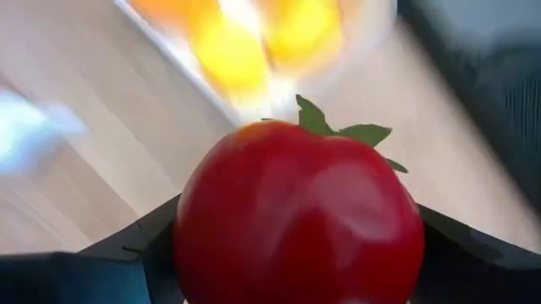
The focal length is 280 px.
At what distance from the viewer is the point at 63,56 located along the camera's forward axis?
0.232 metres

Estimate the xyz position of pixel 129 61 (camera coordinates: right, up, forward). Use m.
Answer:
(-0.122, 0.078, 0.237)

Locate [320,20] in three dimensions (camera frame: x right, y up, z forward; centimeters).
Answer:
(3.6, 9.5, 19.8)

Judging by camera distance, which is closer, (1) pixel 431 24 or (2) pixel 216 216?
(2) pixel 216 216

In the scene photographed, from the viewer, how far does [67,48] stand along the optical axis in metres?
0.232

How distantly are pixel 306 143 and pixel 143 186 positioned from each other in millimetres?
220

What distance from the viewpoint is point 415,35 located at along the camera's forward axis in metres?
0.253

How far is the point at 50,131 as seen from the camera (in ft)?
0.774

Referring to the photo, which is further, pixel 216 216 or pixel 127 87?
pixel 127 87

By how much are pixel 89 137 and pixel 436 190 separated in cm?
32.7

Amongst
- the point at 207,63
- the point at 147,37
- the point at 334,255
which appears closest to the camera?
the point at 334,255

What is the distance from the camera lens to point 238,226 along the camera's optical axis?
6.1 cm

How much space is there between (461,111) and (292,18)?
0.189m

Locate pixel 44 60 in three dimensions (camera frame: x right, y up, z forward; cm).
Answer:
(-19.0, 7.8, 23.1)

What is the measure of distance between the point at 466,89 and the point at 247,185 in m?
0.272

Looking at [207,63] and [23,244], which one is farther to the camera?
[23,244]

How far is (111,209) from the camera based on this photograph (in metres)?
0.247

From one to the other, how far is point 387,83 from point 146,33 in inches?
8.60

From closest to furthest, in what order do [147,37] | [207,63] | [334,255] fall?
[334,255] → [207,63] → [147,37]

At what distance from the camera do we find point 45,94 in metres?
0.233

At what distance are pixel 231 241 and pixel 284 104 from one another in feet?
0.653

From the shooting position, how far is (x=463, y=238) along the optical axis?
69mm

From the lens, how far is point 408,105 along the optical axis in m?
0.259
